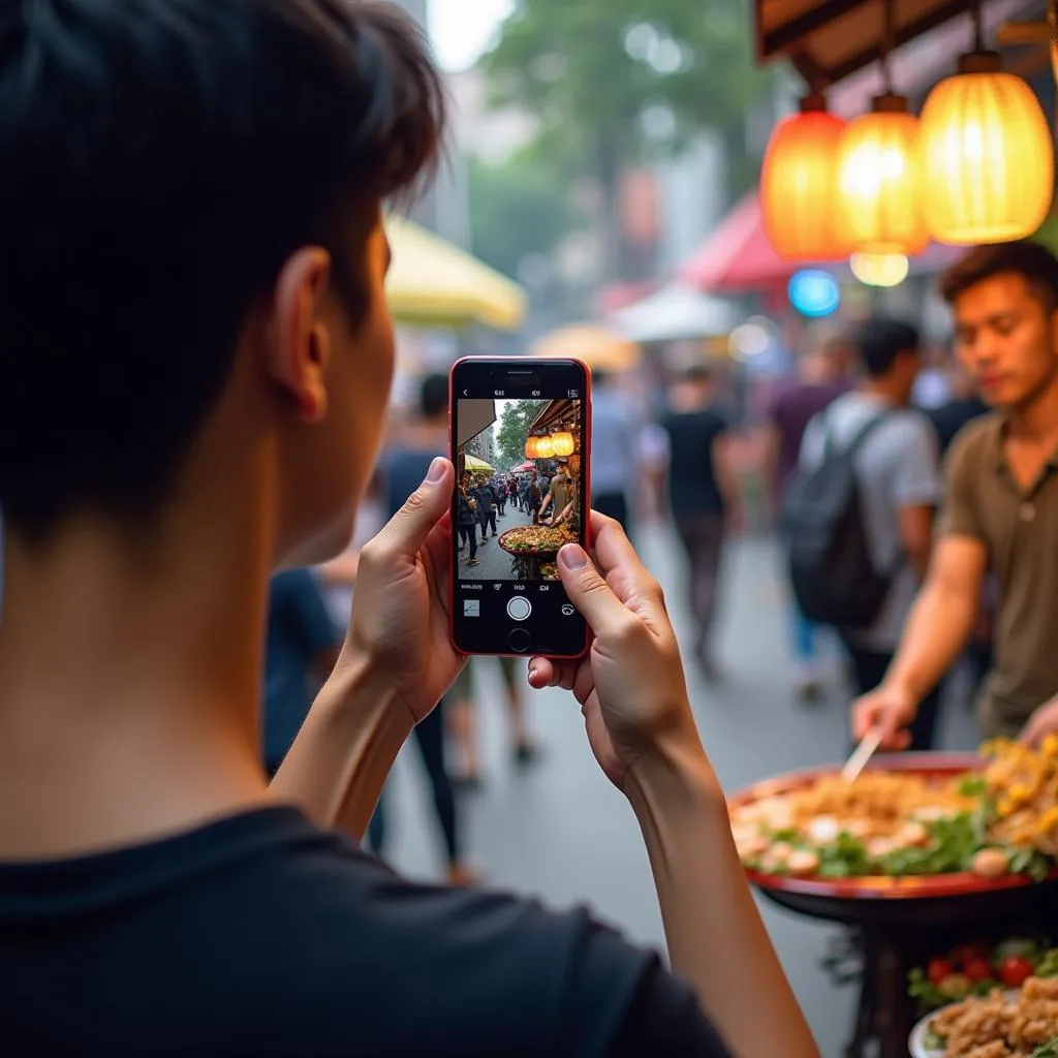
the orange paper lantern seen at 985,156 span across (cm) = 21
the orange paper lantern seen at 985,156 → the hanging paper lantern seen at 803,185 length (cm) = 63
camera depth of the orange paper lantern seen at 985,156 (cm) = 328
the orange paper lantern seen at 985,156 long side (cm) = 29
